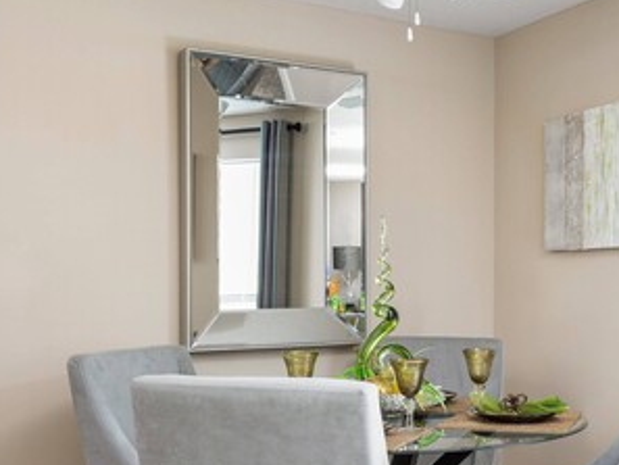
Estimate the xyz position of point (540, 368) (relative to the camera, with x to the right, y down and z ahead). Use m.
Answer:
(1.09, 0.64, 4.15)

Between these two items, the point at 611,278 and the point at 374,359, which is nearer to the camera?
the point at 374,359

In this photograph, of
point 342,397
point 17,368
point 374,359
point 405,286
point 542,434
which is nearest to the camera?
point 342,397

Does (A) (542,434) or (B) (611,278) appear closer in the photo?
(A) (542,434)

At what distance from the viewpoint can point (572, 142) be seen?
156 inches

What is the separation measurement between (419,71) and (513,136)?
1.85ft

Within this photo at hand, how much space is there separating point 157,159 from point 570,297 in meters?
1.89

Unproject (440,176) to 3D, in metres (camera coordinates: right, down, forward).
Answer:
(0.65, -0.28, 4.43)

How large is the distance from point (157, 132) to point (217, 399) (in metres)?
2.10

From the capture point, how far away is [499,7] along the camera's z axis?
13.4 ft

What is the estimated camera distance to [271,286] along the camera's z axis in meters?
3.98

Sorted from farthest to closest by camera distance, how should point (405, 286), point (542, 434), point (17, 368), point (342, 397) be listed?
point (405, 286) → point (17, 368) → point (542, 434) → point (342, 397)

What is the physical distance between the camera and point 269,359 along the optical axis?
4.02 m

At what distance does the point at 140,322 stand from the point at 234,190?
2.18ft

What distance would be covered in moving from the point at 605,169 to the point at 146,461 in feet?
7.97

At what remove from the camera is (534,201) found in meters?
4.28

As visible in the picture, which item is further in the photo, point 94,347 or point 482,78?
point 482,78

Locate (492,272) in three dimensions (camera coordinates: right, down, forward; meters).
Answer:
(0.93, 0.20, 4.54)

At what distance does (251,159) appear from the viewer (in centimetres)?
397

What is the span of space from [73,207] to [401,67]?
1.65 metres

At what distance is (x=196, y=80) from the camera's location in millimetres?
3901

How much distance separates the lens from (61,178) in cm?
372

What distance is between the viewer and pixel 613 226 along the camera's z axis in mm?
3687
